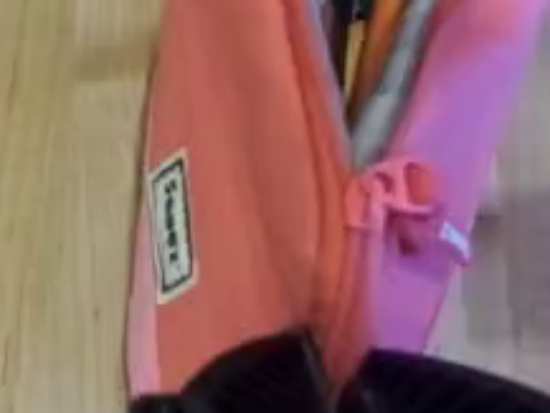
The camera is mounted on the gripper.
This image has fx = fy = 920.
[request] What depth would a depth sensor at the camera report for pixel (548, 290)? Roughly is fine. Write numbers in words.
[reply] Thirty centimetres.
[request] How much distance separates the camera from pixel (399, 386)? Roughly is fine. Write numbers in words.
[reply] Eighteen centimetres.
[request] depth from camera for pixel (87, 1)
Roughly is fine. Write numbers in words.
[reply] Thirty-one centimetres.
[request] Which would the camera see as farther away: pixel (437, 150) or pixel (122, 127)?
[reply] Pixel (122, 127).
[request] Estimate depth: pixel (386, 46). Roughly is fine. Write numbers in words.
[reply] Twenty-three centimetres.
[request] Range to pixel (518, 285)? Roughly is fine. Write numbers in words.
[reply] Thirty centimetres.
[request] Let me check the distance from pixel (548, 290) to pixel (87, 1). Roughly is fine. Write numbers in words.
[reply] Seventeen centimetres.
